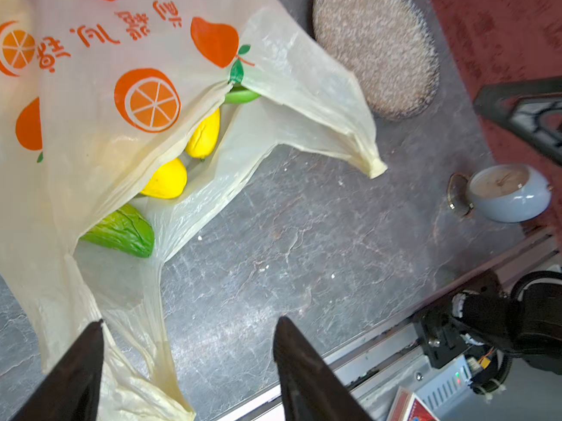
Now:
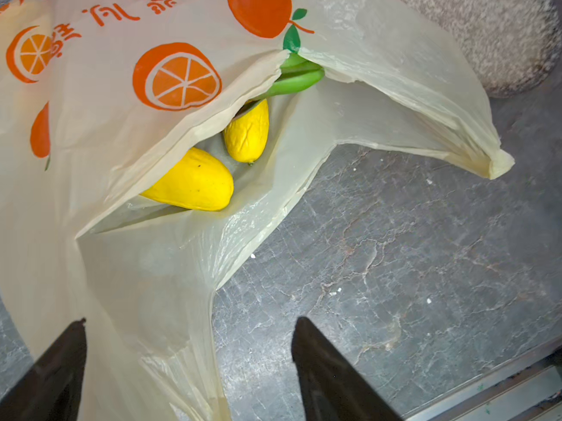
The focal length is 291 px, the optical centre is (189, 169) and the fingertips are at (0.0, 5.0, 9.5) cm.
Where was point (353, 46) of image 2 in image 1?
[283, 77]
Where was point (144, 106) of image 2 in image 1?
[124, 122]
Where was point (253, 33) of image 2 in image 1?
[209, 60]
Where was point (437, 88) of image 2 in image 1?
[340, 113]
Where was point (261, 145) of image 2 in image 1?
[211, 143]
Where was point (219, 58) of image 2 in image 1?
[181, 84]
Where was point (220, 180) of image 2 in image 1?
[176, 174]
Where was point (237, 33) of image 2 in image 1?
[195, 62]
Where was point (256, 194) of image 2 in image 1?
[202, 183]
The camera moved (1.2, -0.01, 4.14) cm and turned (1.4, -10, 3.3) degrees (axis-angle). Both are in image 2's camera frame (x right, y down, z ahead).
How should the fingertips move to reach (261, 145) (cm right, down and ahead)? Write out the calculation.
Same point in image 1: (211, 143)
Lens distortion: small
Without the rotation = (211, 143) rotated by (-1.4, 10, -3.3) degrees = (262, 147)
Disparity in y = 147 - 145 = 2 px, too small to triangulate
Estimated depth: about 28.1 cm
Right of the camera = (x - centre x) * depth / focal length = (261 - 189) * 28.1 / 291 = 7.0 cm
Down from the camera = (y - centre y) * depth / focal length = (145 - 169) * 28.1 / 291 = -2.3 cm
Offset = (right, down, depth) - fingertips = (7.0, -2.3, 28.1) - (0.0, 5.0, 9.5) = (7.0, -7.3, 18.6) cm
Between the fingers? no
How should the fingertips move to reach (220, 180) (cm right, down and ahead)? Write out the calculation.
Same point in image 1: (176, 174)
Lens distortion: small
Without the rotation = (176, 174) rotated by (-1.4, 10, -3.3) degrees = (228, 180)
Disparity in x = 228 - 220 = 8 px, too small to triangulate
Estimated depth: about 25.7 cm
Right of the camera = (x - centre x) * depth / focal length = (220 - 189) * 25.7 / 291 = 2.7 cm
Down from the camera = (y - centre y) * depth / focal length = (180 - 169) * 25.7 / 291 = 1.0 cm
Offset = (right, down, depth) - fingertips = (2.7, 1.0, 25.7) - (0.0, 5.0, 9.5) = (2.7, -4.0, 16.2) cm
Between the fingers? no
